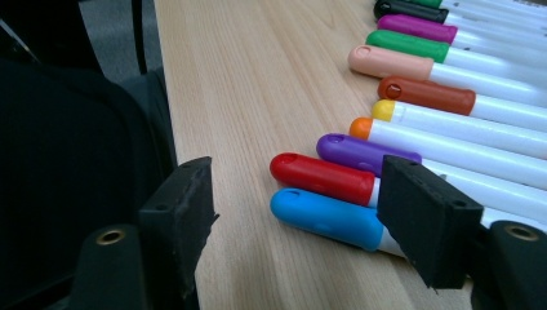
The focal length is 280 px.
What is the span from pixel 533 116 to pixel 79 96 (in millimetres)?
271

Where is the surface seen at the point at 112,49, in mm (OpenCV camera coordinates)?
(-705, -463, 1226)

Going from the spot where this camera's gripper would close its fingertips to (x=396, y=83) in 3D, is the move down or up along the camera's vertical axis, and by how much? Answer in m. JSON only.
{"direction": "up", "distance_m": 0.046}

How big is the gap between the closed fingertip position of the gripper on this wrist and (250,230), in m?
0.038

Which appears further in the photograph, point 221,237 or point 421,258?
point 221,237

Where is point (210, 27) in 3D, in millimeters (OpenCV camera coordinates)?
(-47, -97, 213)

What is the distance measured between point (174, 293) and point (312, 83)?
0.474ft

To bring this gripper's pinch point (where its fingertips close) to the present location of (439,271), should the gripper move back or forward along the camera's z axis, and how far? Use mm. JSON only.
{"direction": "back", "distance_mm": 45}

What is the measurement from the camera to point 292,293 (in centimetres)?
11.5

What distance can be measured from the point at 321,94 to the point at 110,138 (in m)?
0.135

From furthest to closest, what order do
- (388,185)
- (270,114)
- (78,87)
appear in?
(78,87)
(270,114)
(388,185)

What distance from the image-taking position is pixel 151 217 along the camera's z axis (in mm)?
62

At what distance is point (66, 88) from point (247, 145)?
0.145 meters

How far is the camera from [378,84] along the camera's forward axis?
17.3 cm

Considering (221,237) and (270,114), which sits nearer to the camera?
(221,237)

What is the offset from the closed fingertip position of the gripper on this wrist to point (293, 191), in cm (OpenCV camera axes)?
(0.0, 1.0, 1.4)

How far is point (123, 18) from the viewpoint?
1343mm

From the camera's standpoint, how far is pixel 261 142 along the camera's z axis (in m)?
0.155

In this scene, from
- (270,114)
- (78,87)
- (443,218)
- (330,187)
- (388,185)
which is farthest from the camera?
(78,87)

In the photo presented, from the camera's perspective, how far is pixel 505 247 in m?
0.056

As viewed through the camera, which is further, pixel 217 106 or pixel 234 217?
pixel 217 106

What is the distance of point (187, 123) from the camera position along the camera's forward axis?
165mm

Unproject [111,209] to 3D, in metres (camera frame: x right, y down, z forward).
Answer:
(-0.086, 0.029, 0.148)

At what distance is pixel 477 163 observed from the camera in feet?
0.417

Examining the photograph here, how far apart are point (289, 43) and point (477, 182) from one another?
0.143 metres

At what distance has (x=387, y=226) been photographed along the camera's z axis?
0.290 ft

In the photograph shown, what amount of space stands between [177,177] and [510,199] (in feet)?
0.437
